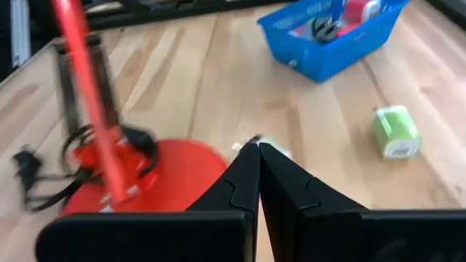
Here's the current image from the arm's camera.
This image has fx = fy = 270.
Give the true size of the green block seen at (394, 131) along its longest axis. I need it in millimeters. 46 millimeters
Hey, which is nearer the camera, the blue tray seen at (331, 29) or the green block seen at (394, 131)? The green block
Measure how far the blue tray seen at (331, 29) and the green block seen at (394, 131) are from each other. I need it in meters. 0.150 meters
